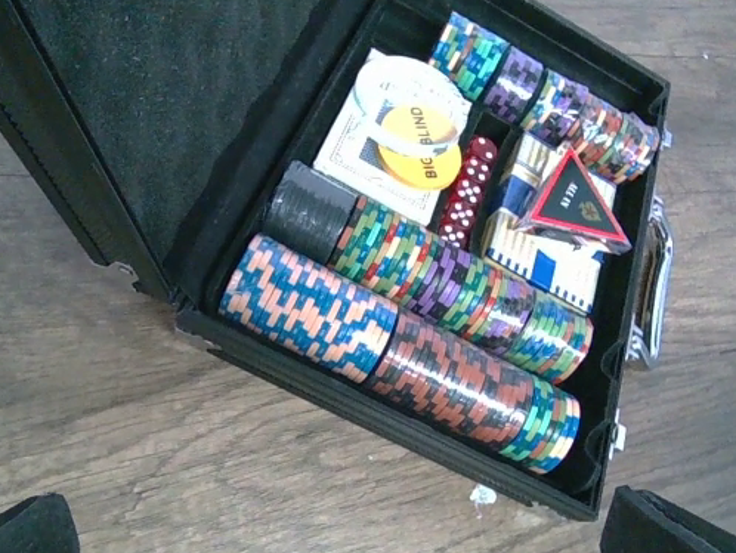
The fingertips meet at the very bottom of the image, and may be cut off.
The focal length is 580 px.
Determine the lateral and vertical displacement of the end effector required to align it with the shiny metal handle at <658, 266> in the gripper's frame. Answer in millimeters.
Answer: The sideways and vertical offset from the gripper's axis to the shiny metal handle at <658, 266> is 199 mm to the right and 50 mm down.
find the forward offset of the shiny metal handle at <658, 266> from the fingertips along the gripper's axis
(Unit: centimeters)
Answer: Projected onto the approach axis, the distance from the fingertips to the shiny metal handle at <658, 266> comes to 26.5 cm.
